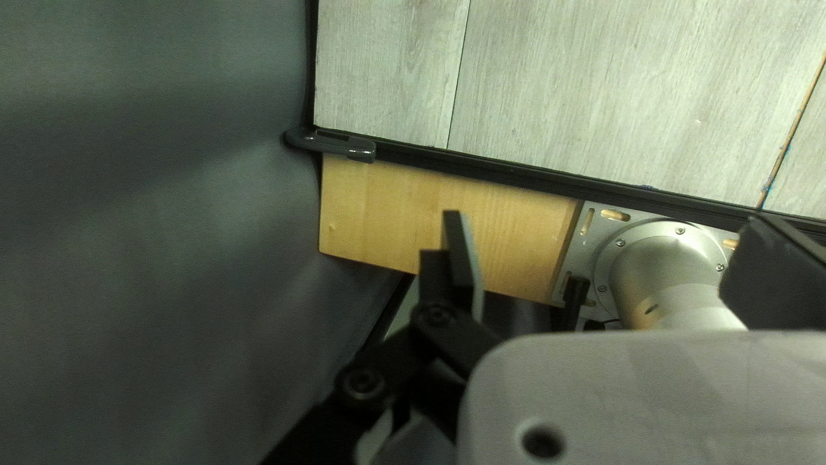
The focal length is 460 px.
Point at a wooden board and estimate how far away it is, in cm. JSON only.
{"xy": [385, 199], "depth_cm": 54.6}
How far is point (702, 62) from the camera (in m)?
0.417
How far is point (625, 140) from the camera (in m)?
0.457
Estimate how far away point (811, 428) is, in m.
0.066
